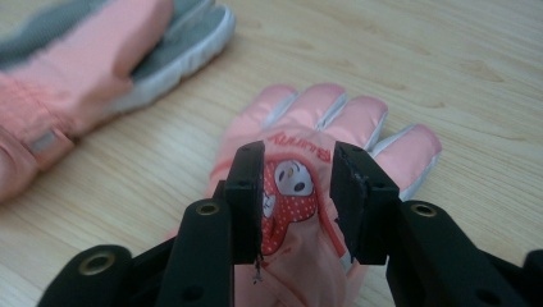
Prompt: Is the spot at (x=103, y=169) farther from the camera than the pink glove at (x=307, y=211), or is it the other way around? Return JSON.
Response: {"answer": "spot at (x=103, y=169)"}

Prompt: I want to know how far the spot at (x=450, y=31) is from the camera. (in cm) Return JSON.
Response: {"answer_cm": 28.0}

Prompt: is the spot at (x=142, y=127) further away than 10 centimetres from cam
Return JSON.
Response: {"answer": true}

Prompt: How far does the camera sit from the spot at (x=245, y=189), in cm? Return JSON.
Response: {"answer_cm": 7.3}

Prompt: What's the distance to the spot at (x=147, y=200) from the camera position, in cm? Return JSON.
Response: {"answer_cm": 15.8}

